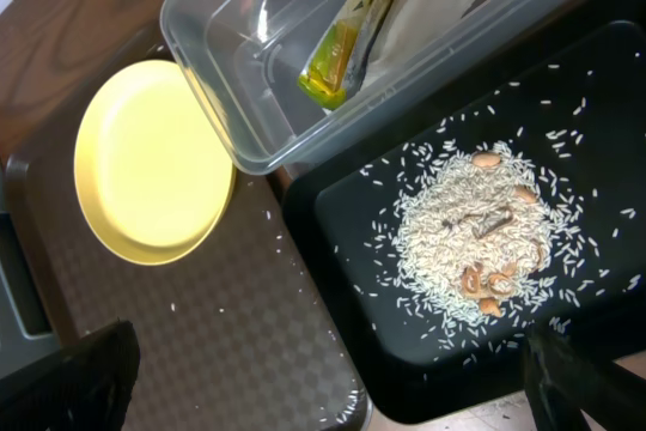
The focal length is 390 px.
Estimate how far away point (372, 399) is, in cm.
27.1
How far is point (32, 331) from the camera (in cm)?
40.6
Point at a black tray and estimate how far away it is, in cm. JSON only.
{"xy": [645, 90], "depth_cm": 23.5}
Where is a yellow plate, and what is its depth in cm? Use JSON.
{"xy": [153, 163], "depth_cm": 37.2}
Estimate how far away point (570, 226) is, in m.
0.251
